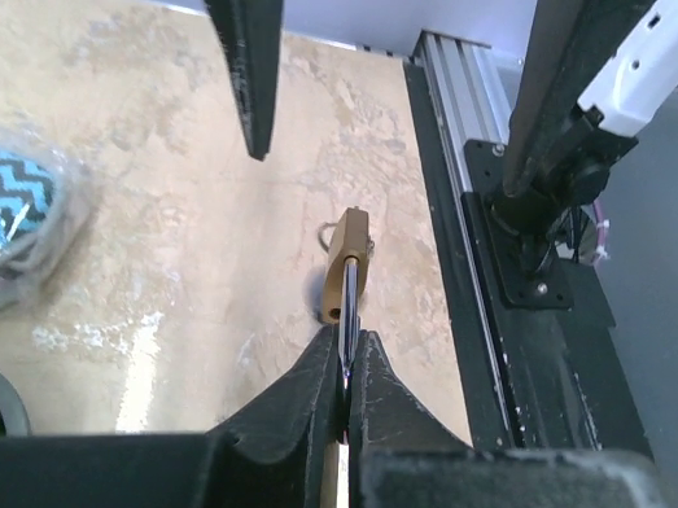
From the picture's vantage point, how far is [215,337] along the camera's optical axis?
353mm

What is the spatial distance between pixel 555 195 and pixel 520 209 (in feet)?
0.137

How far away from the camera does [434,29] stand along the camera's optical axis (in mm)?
634

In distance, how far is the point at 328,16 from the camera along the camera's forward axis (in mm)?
607

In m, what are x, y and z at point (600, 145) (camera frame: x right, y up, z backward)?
(0.193, 0.080, -0.358)

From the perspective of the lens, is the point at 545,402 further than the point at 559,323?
No

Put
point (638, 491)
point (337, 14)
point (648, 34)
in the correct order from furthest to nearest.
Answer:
point (337, 14), point (648, 34), point (638, 491)

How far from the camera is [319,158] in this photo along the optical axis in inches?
18.65

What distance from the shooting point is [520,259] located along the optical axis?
44.6cm

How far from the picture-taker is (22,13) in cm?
48.2

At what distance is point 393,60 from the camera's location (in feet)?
1.963

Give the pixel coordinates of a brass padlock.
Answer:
[339,265]

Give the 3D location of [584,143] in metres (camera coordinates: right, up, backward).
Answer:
(0.178, 0.081, -0.354)

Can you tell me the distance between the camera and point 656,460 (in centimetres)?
37.1

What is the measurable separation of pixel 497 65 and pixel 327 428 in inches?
25.72

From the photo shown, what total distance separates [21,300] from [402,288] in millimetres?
263

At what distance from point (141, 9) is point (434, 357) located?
17.79 inches

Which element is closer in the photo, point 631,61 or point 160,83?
point 631,61
